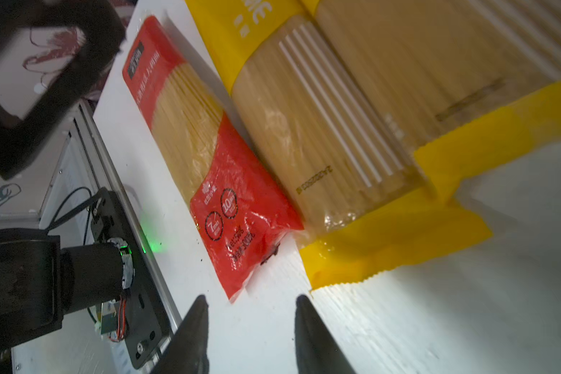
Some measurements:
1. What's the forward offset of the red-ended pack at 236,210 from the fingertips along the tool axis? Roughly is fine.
It's 8 centimeters.
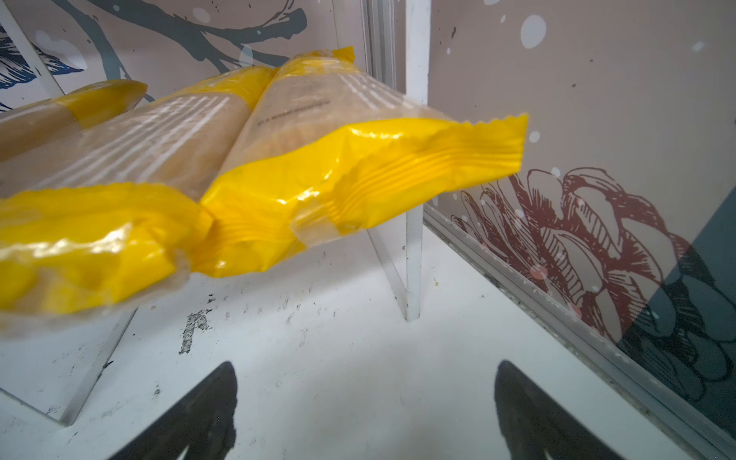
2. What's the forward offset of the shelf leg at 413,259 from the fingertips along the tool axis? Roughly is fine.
It's 10 centimeters.
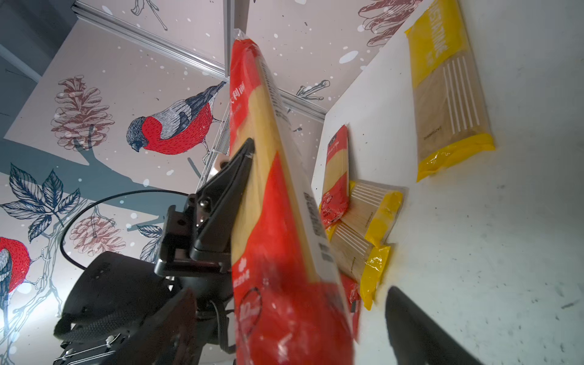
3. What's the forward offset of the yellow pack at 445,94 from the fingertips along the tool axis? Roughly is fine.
It's 22 centimeters.
